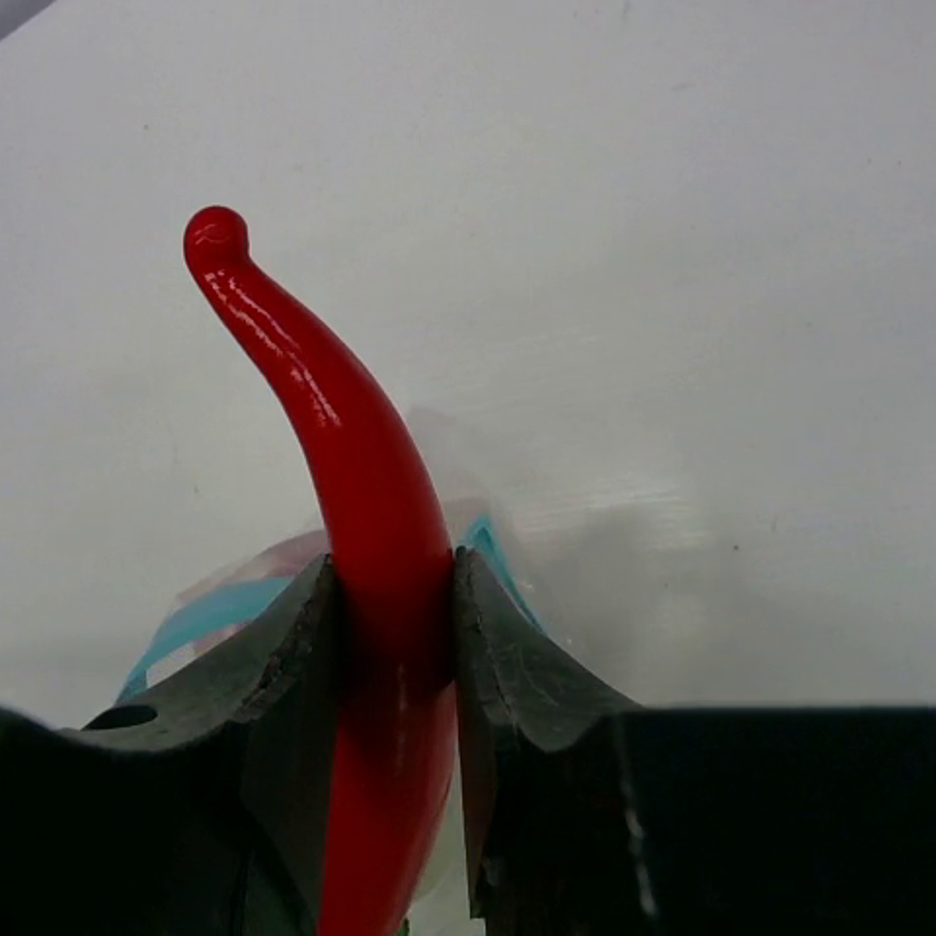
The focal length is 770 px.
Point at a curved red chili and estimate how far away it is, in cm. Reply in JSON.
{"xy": [373, 486], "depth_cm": 12.4}
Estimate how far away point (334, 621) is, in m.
0.126
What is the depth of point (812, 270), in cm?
25.4
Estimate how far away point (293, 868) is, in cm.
8.8
